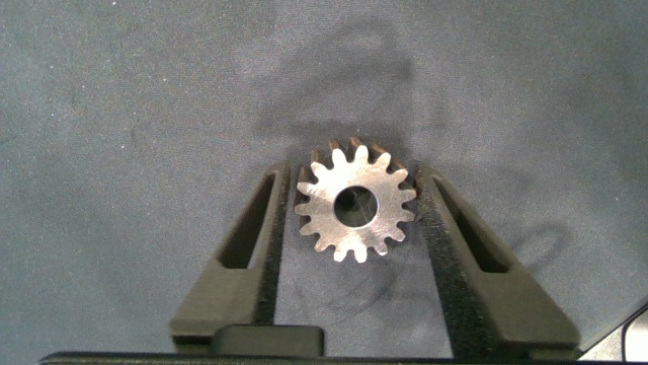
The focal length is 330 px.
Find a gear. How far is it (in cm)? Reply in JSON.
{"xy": [351, 201], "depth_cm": 12.8}
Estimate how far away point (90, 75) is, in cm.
12.3
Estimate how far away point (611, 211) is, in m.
0.147
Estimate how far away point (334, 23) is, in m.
0.122
